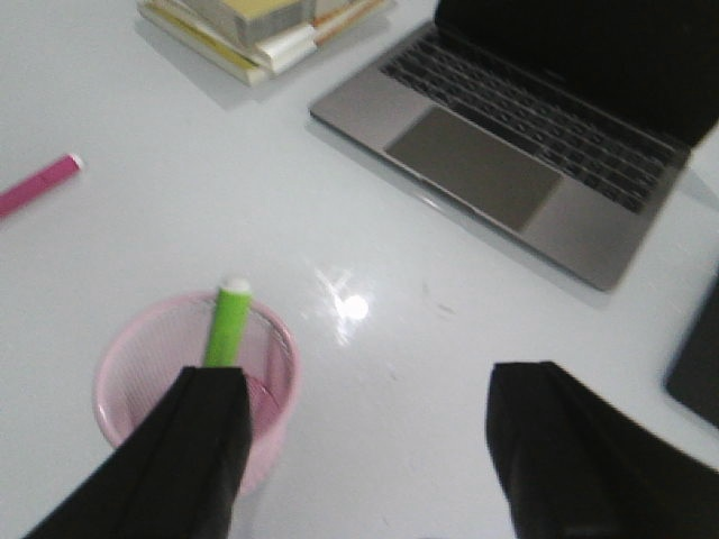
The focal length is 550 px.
Tell me the distance from the viewpoint to point 429,483. I need it in centimeters. 33.4 centimeters
Tell me the distance from the viewpoint to point 80,494. I need it in centimeters. 7.6 centimeters
Tell me the distance from the viewpoint to point 604,515. I need it in centimeters. 7.6 centimeters
Tell me the distance from the viewpoint to point 709,328. I need it in centimeters. 42.1 centimeters
Tell me the distance from the viewpoint to point 427,200. I need it in centimeters. 45.9 centimeters
